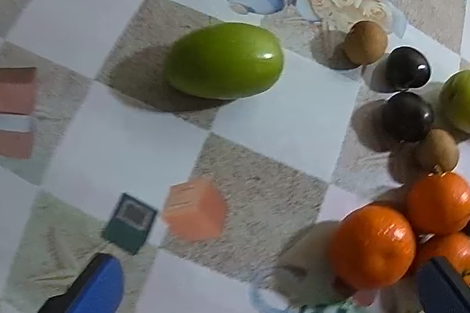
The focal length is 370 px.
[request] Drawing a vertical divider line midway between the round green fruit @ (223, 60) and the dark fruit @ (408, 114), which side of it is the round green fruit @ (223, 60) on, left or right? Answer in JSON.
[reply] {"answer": "left"}
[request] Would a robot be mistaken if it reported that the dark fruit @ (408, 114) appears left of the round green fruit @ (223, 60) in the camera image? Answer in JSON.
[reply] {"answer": "yes"}
